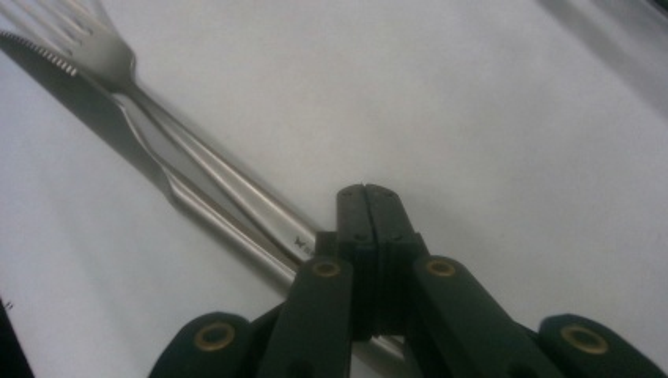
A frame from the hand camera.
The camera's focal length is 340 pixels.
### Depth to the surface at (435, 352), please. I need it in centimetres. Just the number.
6.0

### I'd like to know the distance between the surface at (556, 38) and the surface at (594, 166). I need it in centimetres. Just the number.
4.5

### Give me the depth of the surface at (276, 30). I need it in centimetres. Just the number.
13.0

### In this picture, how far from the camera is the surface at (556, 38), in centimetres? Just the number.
11.5

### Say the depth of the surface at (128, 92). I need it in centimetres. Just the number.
13.4

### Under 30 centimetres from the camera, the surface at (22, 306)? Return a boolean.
true

